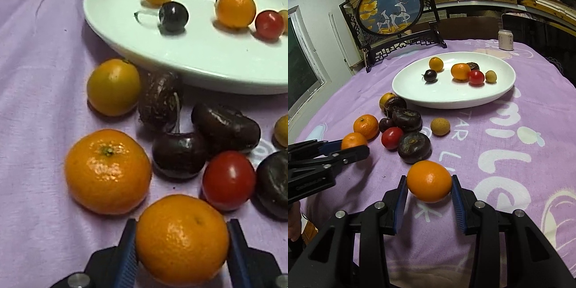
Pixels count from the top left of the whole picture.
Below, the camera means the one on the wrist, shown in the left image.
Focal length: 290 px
* **the mandarin at [182, 241] physical width:** 3.6 centimetres
* **the red tomato at [229, 180] or the mandarin at [182, 241] nearer camera:** The mandarin
